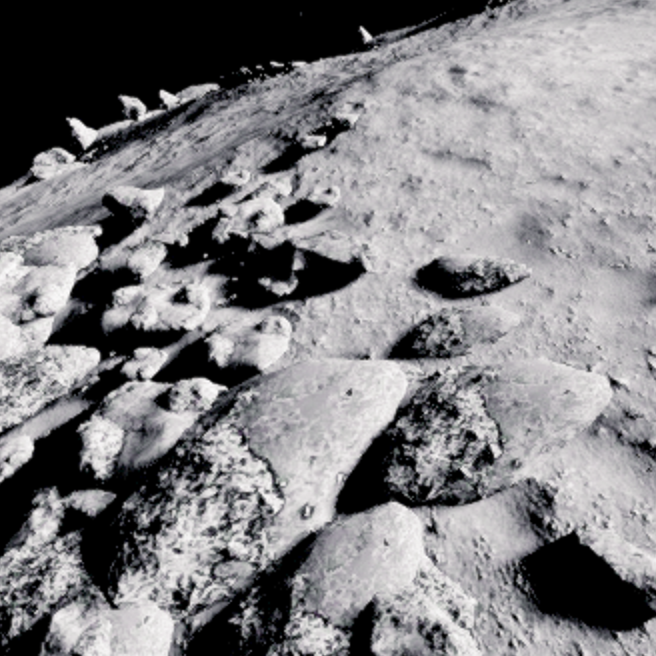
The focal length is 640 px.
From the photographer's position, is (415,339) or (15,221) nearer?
(415,339)

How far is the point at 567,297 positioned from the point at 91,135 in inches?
2621

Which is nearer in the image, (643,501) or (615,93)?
(643,501)

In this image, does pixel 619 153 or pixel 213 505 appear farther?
pixel 619 153

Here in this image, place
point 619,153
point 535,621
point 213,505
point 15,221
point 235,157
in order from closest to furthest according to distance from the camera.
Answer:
point 535,621, point 213,505, point 619,153, point 235,157, point 15,221

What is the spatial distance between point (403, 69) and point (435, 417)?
11493 millimetres

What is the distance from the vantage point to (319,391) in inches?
221

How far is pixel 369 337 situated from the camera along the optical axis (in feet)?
22.0

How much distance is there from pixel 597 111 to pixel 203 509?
881 centimetres

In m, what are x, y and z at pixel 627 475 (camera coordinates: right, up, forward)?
(2.25, -1.11, 4.57)

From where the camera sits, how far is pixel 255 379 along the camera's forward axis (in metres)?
6.24

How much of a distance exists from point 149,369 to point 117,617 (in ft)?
9.57

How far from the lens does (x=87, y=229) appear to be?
33.5ft

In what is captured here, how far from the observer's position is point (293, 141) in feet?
40.4

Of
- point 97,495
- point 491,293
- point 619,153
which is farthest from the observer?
point 619,153

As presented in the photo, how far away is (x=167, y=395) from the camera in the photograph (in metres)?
6.23

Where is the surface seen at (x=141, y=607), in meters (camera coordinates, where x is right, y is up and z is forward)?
(-1.33, -2.02, 4.58)

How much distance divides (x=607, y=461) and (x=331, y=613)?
7.79 feet

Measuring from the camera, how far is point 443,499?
477 cm

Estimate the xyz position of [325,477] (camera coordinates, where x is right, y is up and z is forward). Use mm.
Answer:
(-8, -1205, 5059)

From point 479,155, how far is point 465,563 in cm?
700

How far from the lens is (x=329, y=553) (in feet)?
14.7

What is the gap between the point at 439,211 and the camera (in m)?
8.59
